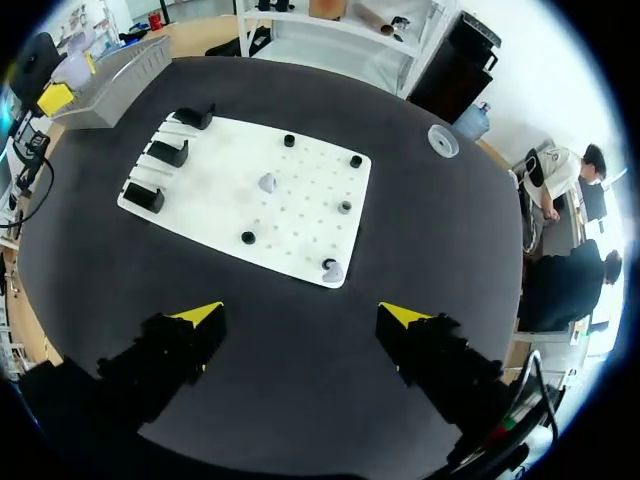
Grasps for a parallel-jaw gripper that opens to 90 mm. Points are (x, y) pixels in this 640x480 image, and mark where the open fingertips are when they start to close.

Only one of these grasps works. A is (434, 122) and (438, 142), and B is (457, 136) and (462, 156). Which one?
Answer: A

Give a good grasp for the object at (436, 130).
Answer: [[422, 122], [461, 153]]

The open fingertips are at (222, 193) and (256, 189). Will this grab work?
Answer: No

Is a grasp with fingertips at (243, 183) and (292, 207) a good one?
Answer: Yes

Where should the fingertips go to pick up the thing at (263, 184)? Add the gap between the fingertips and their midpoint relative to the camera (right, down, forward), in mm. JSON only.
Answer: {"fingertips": [[250, 195], [285, 191]], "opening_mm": 35, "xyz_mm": [-40, -40, 206]}

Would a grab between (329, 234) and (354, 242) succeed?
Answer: No

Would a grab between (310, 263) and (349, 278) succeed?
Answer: Yes

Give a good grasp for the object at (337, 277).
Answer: [[310, 266], [347, 274]]

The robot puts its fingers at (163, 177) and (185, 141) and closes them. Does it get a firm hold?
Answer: Yes

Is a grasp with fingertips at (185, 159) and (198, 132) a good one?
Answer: No

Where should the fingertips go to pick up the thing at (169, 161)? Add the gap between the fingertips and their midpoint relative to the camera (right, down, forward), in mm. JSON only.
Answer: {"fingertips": [[164, 173], [181, 144]], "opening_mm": 43, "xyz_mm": [-162, -90, 205]}

